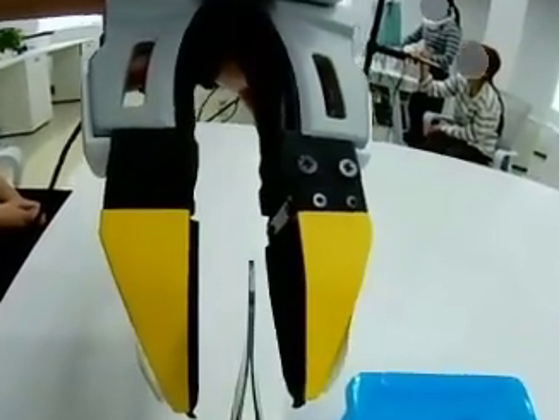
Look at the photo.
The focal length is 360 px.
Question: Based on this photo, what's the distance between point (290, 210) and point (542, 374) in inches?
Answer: Approximately 12.5 inches

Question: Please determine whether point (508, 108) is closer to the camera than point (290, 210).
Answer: No

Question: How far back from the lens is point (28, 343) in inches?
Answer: Approximately 7.9 inches

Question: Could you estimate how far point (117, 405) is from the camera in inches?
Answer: Approximately 7.0 inches

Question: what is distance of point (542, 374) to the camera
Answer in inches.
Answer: Approximately 9.6 inches

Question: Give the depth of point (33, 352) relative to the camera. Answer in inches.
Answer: Approximately 7.7 inches

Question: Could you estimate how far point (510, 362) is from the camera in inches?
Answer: Approximately 9.9 inches

